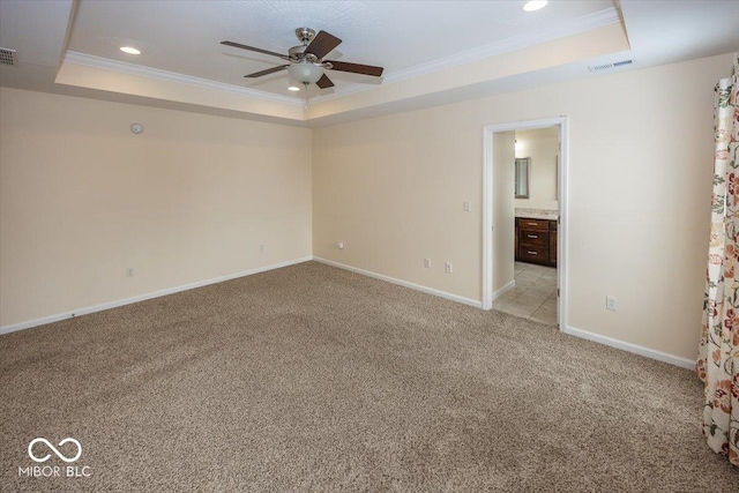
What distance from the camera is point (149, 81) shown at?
154 inches

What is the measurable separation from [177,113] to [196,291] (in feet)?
7.91

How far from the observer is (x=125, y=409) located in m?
2.36

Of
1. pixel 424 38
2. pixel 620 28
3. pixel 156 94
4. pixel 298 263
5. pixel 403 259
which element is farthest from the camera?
pixel 298 263

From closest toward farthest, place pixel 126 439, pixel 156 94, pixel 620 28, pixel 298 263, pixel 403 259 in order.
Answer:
pixel 126 439, pixel 620 28, pixel 156 94, pixel 403 259, pixel 298 263

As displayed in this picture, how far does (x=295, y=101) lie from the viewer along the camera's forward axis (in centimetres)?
525

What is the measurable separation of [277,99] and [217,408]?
13.9ft

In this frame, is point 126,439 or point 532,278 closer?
point 126,439

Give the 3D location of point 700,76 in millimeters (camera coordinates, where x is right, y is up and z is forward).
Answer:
(2486, 1276, 2635)

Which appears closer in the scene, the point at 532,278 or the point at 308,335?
the point at 308,335

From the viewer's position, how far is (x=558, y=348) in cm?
318

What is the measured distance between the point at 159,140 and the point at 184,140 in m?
0.30

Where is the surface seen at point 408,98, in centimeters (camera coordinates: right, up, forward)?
(44, 169, 401)

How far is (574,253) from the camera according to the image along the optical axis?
340 centimetres

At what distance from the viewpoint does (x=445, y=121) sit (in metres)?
4.29

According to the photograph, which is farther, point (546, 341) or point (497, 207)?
point (497, 207)

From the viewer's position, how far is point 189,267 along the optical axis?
16.5 ft

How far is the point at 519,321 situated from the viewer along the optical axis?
3.79m

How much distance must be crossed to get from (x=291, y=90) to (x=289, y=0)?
2.42 meters

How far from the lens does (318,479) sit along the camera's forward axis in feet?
5.88

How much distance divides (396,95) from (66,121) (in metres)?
3.66

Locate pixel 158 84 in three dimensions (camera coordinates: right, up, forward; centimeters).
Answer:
(-239, 184, 398)

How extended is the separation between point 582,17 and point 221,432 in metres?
3.84
